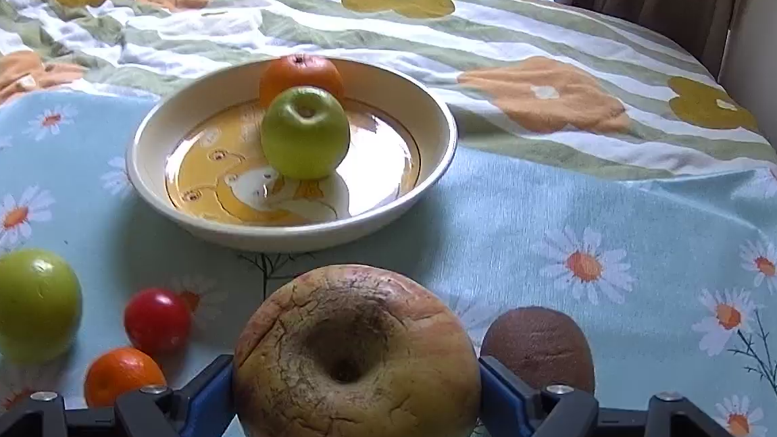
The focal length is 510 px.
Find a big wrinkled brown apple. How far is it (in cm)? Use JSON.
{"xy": [355, 373], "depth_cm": 11.5}
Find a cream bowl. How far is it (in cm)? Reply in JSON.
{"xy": [386, 89], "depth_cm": 34.8}
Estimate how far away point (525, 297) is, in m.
0.245
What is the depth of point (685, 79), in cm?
85.3
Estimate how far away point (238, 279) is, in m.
0.254
